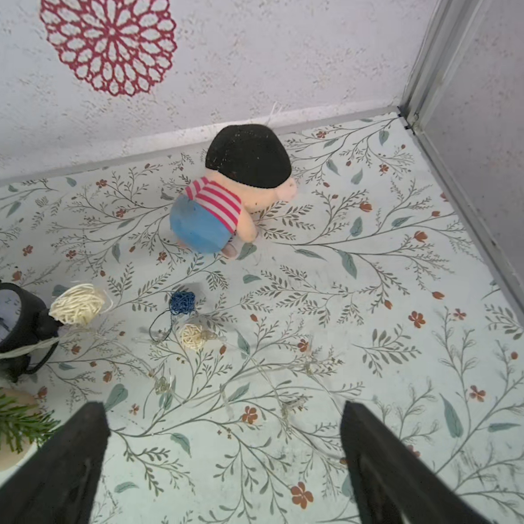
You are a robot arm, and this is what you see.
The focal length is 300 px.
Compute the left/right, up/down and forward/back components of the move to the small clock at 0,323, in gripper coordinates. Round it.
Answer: Left 27 cm, down 14 cm, forward 22 cm
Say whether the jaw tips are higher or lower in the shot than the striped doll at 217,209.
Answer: Lower
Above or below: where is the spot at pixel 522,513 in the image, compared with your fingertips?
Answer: Below
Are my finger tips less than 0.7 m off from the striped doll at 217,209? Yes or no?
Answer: Yes
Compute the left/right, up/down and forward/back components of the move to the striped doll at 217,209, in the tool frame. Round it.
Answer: Left 1 cm, down 3 cm, forward 28 cm
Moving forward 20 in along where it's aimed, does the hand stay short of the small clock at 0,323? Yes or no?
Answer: No
